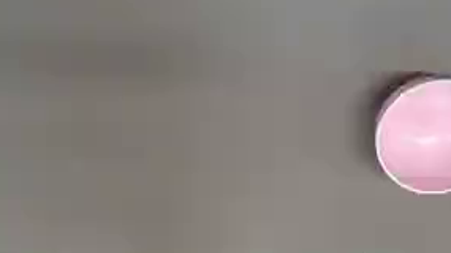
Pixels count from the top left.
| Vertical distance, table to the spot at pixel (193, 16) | 0.000 meters |
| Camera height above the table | 0.594 meters |
